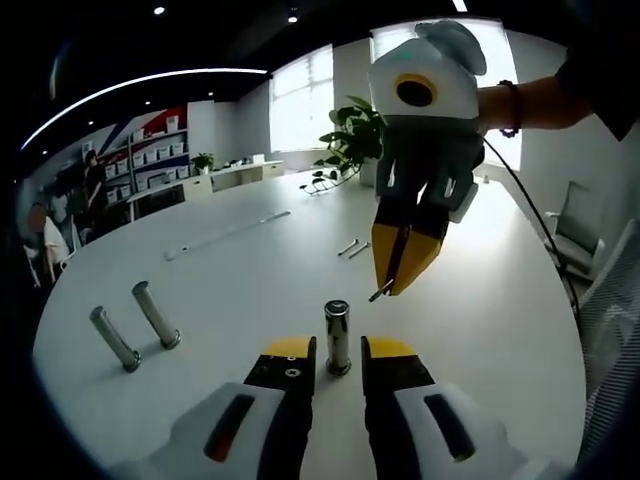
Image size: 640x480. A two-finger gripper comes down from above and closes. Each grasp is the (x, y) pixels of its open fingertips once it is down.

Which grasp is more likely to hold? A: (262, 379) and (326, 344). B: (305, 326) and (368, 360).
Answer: B

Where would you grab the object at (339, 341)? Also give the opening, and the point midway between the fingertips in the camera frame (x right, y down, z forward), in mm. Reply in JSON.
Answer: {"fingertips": [[312, 330], [364, 347]], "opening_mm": 36, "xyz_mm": [3, 61, 125]}

